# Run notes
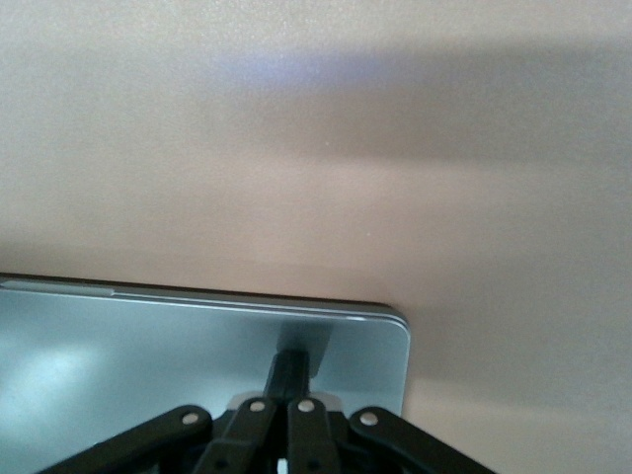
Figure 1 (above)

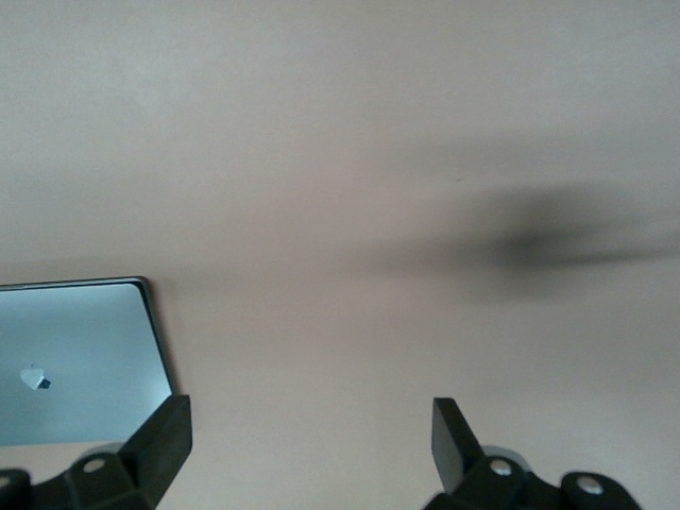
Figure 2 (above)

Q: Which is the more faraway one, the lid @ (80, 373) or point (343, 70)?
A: That's the lid @ (80, 373).
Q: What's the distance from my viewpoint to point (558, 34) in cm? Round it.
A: Approximately 35 centimeters.
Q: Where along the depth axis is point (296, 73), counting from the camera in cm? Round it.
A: Estimated at 36 centimeters.
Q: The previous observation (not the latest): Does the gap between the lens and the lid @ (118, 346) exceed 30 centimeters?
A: no
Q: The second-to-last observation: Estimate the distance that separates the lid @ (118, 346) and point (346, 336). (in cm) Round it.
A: Roughly 11 centimeters in a straight line.
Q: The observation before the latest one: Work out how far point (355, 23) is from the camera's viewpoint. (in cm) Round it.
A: It's about 11 centimeters away.
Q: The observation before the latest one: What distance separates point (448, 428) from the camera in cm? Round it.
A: Roughly 18 centimeters.
